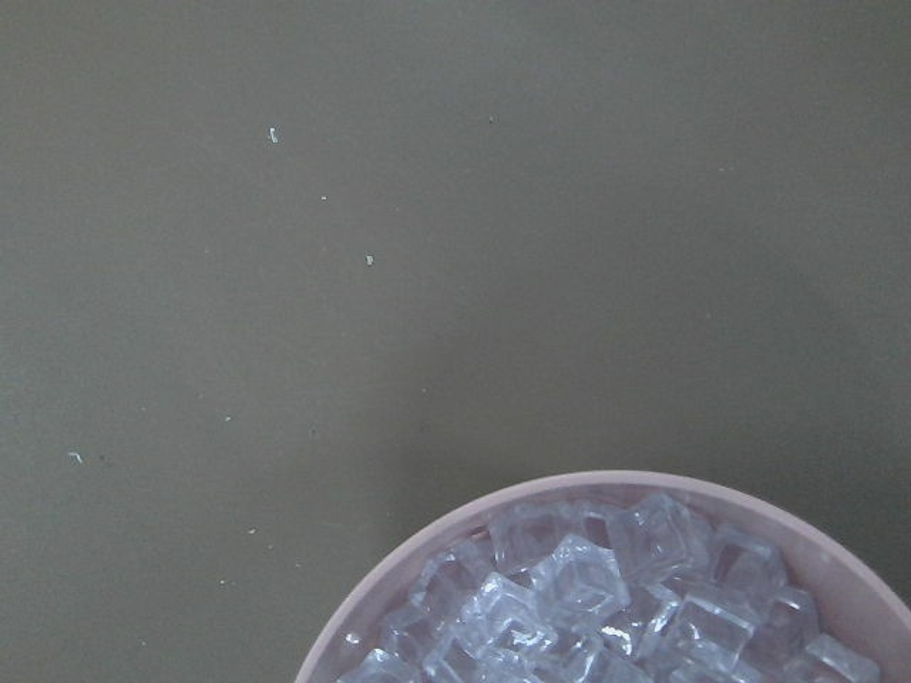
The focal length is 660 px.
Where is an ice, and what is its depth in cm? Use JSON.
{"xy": [659, 541], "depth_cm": 21.8}
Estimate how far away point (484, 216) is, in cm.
29.1
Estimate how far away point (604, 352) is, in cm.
28.5
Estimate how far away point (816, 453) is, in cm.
27.8
